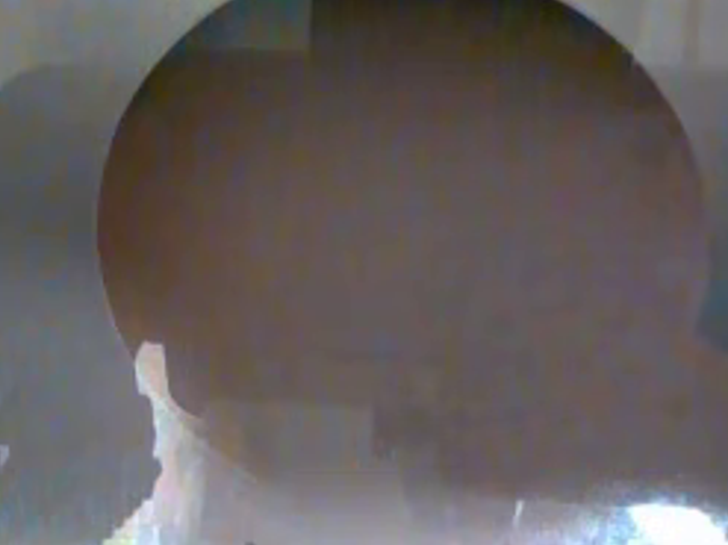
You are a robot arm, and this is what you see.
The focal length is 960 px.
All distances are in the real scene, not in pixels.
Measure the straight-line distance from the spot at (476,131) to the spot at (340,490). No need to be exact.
4 centimeters.

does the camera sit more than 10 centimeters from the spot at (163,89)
No.

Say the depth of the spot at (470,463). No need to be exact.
9 centimeters.

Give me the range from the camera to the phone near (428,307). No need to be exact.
8 centimeters.

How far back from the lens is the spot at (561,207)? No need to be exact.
8 centimeters.

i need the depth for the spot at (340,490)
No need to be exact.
9 centimeters.

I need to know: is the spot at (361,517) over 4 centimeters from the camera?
Yes.

